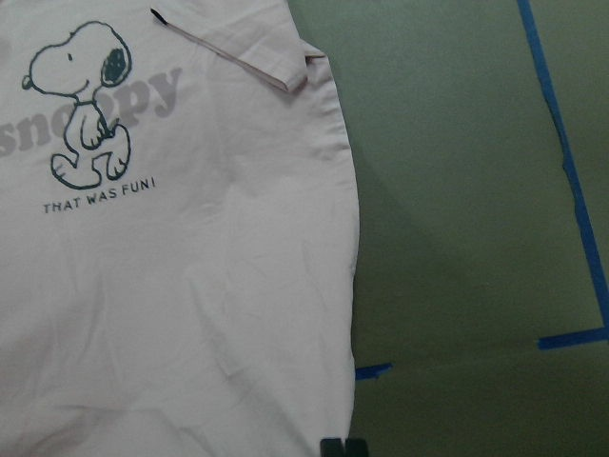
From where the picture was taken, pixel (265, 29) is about 402 millimeters away.
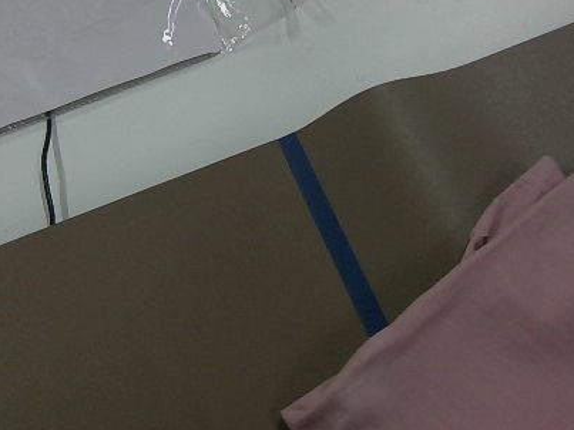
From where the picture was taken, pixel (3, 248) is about 330 millimeters away.
